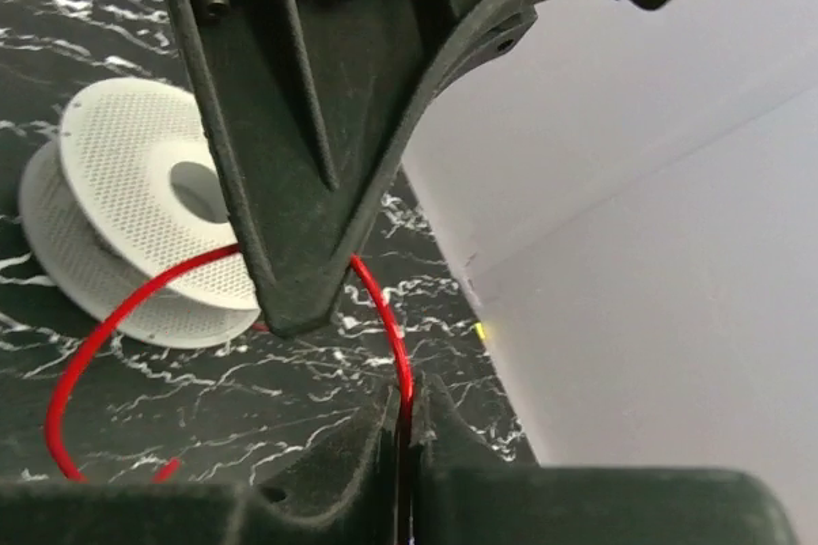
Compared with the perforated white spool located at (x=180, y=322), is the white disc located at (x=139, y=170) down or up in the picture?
Up.
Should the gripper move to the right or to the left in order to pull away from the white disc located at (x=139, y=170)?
Right.
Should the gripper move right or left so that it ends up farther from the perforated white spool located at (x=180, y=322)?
Right.
